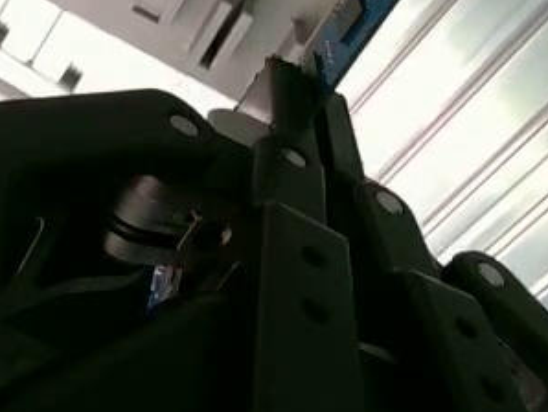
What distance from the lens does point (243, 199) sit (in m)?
0.12

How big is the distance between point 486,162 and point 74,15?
8.49 inches

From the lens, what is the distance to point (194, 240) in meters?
0.12

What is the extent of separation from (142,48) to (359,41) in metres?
0.20

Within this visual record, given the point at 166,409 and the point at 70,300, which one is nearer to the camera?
the point at 166,409

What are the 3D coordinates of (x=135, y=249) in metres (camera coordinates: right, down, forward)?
(-0.021, 0.007, 0.112)

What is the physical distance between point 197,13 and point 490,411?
0.27 m

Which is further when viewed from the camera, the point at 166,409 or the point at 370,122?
the point at 370,122

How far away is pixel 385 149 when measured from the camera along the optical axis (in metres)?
0.37

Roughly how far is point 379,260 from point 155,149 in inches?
1.54

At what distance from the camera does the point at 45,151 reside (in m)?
0.09

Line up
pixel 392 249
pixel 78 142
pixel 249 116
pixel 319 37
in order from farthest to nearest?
pixel 319 37 → pixel 249 116 → pixel 392 249 → pixel 78 142

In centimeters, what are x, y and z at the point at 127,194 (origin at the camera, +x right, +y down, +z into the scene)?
(-2.2, -0.2, 11.0)

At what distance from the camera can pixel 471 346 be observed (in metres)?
0.10

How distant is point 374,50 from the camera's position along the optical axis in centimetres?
34.0

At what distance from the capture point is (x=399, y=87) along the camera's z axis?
1.149 ft

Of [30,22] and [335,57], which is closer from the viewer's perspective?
[335,57]

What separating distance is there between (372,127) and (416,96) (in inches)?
1.04

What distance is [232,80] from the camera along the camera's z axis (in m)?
0.34

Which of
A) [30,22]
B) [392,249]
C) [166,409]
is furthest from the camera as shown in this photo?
[30,22]

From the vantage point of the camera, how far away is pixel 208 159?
0.12 meters

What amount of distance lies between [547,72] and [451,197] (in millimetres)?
80

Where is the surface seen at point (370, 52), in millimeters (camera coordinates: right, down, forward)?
(45, -72, 340)
